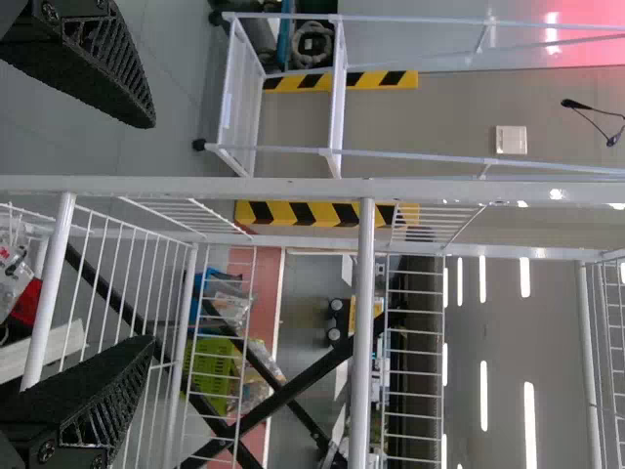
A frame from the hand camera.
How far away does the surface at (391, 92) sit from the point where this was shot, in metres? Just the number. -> 1.704
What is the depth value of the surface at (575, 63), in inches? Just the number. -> 62.8
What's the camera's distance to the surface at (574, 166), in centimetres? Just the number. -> 141.3
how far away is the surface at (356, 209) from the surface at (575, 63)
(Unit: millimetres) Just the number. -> 1104
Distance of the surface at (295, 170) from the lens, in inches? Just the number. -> 67.2
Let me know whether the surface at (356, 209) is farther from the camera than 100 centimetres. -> Yes
